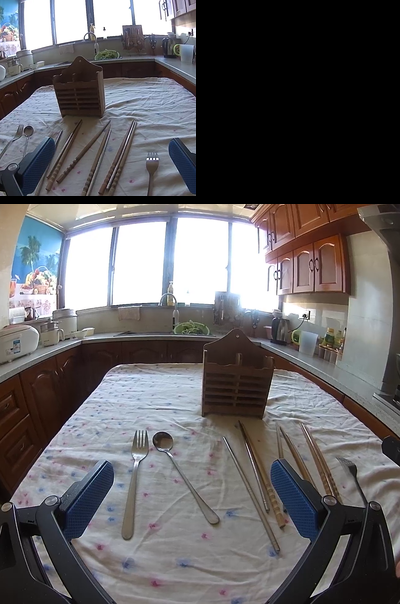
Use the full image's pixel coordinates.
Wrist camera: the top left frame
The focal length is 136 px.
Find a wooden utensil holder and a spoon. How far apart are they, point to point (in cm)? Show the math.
Wooden utensil holder: pixel (80, 93), depth ≈ 39.0 cm
Spoon: pixel (27, 139), depth ≈ 31.3 cm
Offset in the image plane ≈ 19.4 cm
Depth offset = 39.0 - 31.3 = 7.7 cm
Total distance = √(offset in the image plane² + depth offset²) = √(19.4² + 7.7²) = 20.9 cm
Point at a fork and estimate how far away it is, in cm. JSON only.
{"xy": [8, 146], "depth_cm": 28.0}
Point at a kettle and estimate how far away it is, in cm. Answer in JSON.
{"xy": [169, 48], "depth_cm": 131.0}
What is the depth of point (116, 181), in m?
0.197
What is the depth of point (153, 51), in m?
1.632
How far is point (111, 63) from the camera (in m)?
1.386
